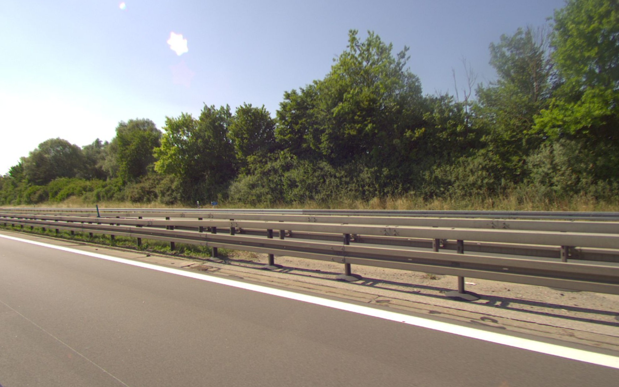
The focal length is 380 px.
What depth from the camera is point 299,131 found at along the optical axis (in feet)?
106

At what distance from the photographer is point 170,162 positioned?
44050 millimetres

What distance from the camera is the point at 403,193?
84.7 ft

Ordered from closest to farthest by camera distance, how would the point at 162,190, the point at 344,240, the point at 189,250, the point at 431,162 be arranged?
1. the point at 344,240
2. the point at 189,250
3. the point at 431,162
4. the point at 162,190

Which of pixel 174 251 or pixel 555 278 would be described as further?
pixel 174 251

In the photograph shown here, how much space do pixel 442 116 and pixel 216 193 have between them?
75.8 ft

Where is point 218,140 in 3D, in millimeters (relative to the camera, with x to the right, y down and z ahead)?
(-9635, -5431, 39418)

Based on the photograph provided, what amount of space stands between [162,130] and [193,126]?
334 centimetres

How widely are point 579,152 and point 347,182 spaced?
13.7 metres

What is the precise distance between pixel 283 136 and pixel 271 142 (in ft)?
11.6

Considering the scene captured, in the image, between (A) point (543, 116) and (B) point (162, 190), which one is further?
(B) point (162, 190)

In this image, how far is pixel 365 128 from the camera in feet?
89.4

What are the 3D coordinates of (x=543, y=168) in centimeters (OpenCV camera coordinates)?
(1263, -133, 2118)

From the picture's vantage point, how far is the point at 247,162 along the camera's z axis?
1441 inches

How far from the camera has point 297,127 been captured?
32.7 m

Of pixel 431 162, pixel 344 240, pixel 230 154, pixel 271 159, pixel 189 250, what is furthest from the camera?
pixel 230 154

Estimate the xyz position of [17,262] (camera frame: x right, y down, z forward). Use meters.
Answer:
(-7.87, 1.82, 9.77)

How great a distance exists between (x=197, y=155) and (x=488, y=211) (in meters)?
29.8

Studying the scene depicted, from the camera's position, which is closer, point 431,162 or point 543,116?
point 543,116

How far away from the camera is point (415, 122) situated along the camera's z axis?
2702 cm

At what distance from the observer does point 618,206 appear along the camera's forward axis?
18.1m

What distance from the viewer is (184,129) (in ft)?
140

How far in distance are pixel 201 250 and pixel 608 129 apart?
23534 millimetres
